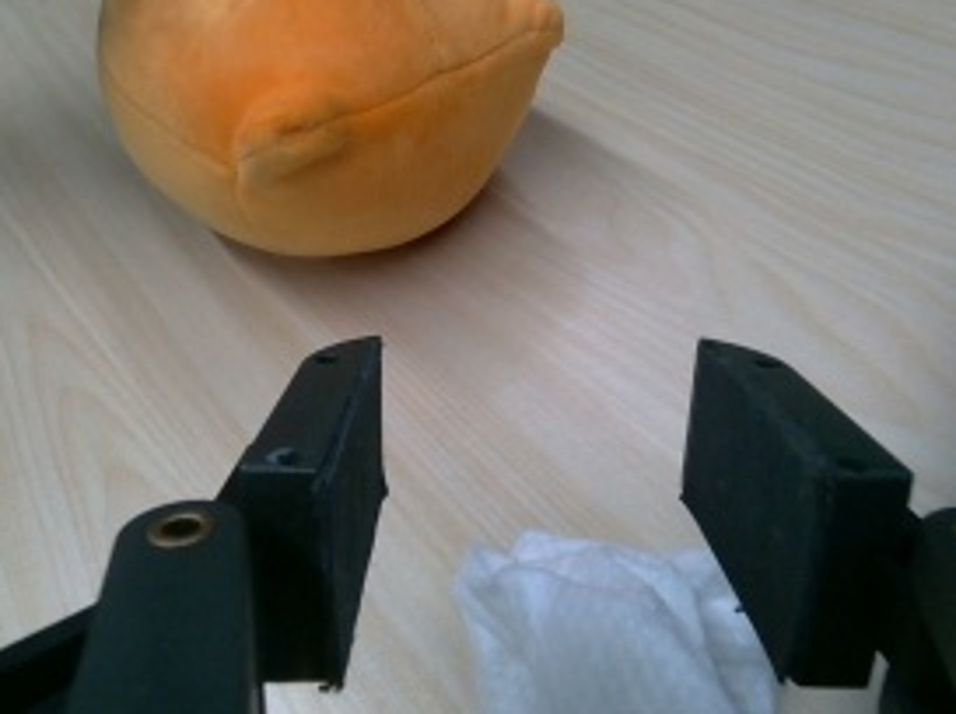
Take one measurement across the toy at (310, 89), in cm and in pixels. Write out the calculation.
Real size ~ 12.3 cm
Edges: (103, 89), (534, 89)
Apparent size = 534 - 103 = 431 px
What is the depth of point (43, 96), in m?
0.387
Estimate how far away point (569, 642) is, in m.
0.140
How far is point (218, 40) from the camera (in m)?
0.193
